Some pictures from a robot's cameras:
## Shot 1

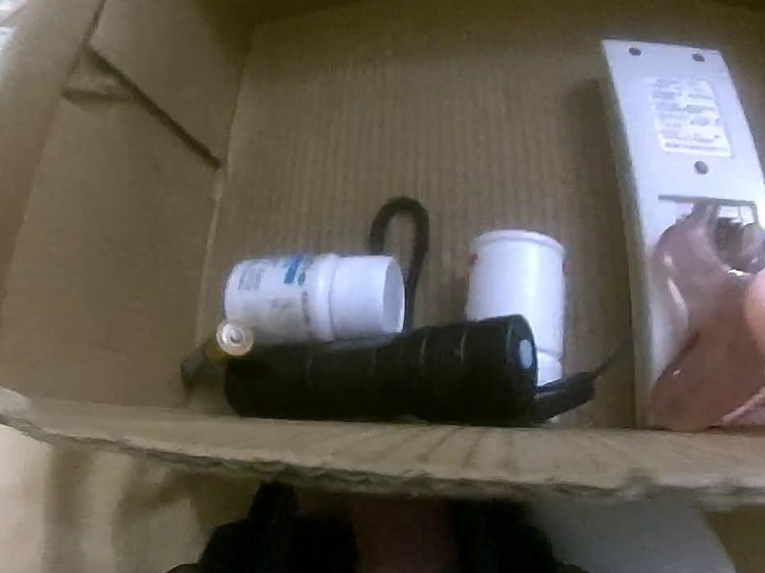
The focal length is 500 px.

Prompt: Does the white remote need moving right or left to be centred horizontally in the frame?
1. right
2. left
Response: 2

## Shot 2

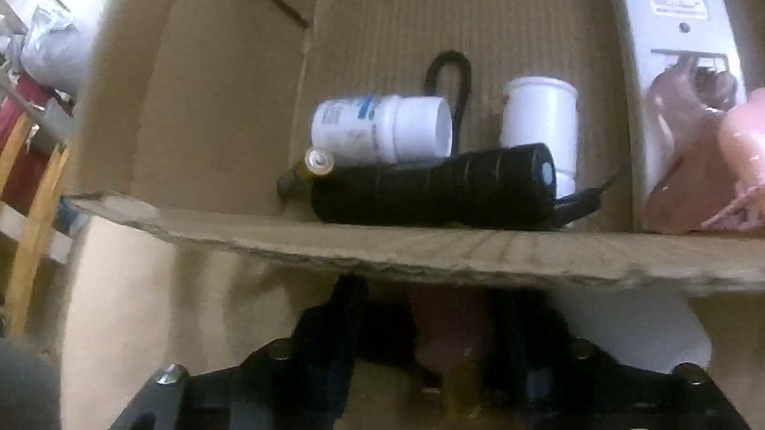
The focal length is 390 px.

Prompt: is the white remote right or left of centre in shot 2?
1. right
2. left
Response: 1

